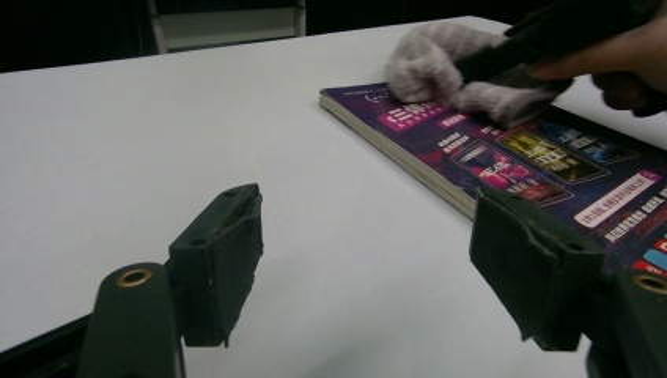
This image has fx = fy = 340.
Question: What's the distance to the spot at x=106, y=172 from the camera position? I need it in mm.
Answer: Roughly 207 millimetres.

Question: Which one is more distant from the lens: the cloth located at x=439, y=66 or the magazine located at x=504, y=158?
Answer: The cloth.

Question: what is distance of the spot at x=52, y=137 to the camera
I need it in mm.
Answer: Roughly 232 millimetres.

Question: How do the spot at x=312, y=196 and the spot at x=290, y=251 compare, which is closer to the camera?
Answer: The spot at x=290, y=251.

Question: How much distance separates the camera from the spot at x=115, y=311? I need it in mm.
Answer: Roughly 56 millimetres.

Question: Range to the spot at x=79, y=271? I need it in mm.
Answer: Roughly 151 millimetres.

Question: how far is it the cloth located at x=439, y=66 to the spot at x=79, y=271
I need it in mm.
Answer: Roughly 268 millimetres.

